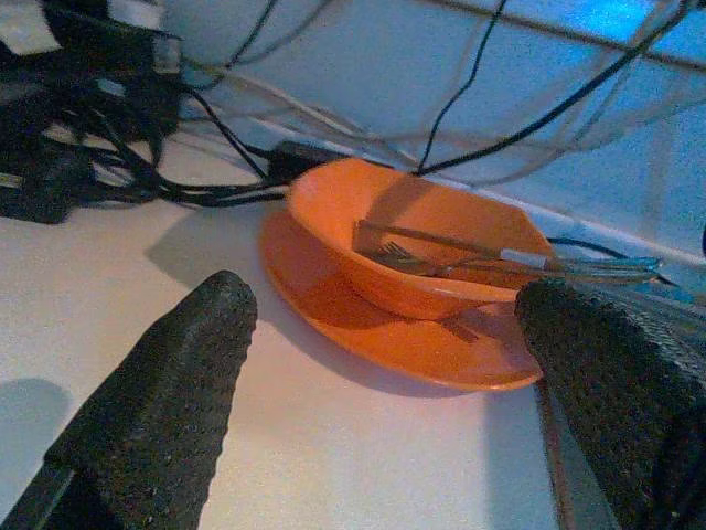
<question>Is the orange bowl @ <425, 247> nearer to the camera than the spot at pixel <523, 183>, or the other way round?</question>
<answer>the orange bowl @ <425, 247></answer>
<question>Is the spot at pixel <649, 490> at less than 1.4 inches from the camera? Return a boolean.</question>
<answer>false</answer>
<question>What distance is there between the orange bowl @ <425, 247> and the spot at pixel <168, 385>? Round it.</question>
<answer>Approximately 12 inches.</answer>
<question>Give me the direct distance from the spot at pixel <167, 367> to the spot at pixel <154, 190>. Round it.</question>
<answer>approx 13 inches</answer>
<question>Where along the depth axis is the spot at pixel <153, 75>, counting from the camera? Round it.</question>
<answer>Close to 18 inches.</answer>
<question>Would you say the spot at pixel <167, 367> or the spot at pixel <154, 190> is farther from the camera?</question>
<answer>The spot at pixel <154, 190>, I'd say.</answer>
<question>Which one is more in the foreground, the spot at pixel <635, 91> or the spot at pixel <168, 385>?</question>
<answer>The spot at pixel <168, 385> is in front.</answer>
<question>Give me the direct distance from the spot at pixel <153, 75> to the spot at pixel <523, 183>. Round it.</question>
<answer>Approximately 16 inches.</answer>
